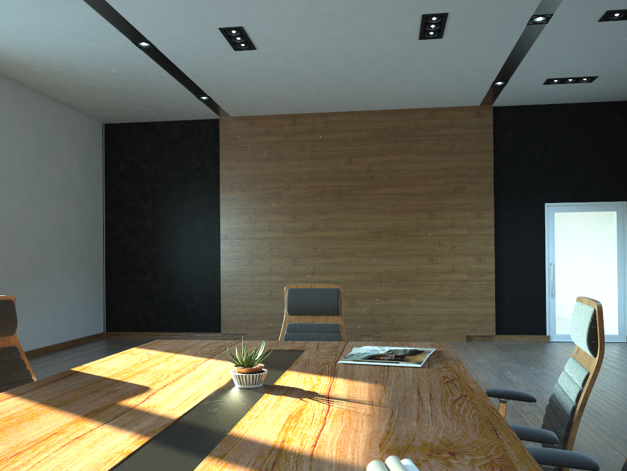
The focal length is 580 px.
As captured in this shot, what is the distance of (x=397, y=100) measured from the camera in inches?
348

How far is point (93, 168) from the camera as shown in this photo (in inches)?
383

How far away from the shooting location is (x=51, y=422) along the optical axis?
1717 millimetres

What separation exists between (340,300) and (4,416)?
7.83 feet

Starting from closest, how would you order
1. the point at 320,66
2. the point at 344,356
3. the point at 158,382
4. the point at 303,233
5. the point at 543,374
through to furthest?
the point at 158,382 → the point at 344,356 → the point at 543,374 → the point at 320,66 → the point at 303,233

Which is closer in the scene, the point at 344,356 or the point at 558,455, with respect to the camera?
the point at 558,455

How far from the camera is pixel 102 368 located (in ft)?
8.56

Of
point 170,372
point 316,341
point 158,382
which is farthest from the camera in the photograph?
point 316,341

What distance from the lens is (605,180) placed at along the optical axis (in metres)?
8.97

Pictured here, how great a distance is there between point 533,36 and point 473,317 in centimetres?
435

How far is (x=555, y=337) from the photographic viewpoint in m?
8.95

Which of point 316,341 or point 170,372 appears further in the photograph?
point 316,341

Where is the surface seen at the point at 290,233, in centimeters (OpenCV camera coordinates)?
(-38, -4, 946)

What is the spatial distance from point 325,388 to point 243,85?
21.3 ft

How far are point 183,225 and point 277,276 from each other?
1863mm

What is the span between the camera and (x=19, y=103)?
7.80 m

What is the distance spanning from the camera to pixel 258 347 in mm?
3213

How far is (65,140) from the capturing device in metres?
8.90

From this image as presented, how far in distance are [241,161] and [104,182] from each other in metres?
2.48

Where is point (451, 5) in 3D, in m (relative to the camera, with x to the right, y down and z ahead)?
(1.32, -2.19, 5.60)

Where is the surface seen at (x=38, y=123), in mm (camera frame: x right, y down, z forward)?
(-3903, -1580, 8210)

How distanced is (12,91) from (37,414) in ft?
23.1
